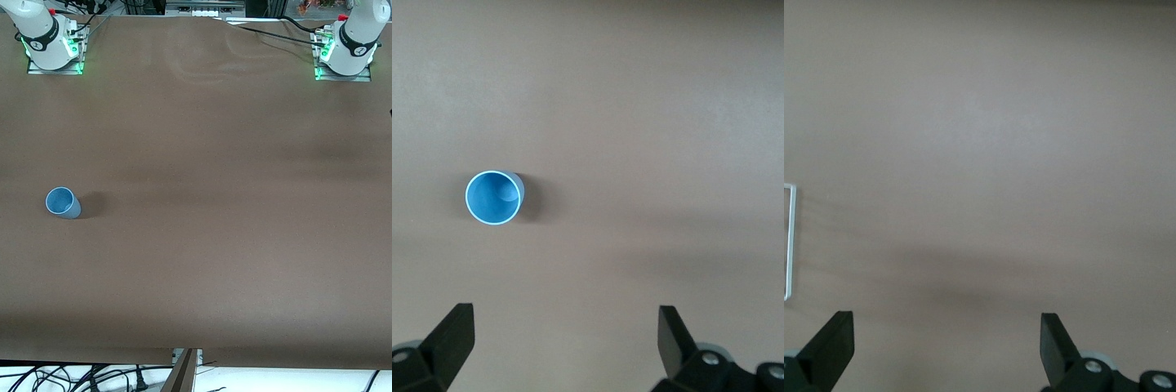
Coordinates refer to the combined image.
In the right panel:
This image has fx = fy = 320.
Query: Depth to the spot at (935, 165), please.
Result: About 59.3 cm
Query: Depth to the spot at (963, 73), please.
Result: About 58.1 cm
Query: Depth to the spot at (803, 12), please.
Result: About 58.4 cm
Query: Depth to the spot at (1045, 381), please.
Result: About 61.0 cm
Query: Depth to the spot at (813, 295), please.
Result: About 61.6 cm
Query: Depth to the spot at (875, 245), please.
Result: About 60.6 cm
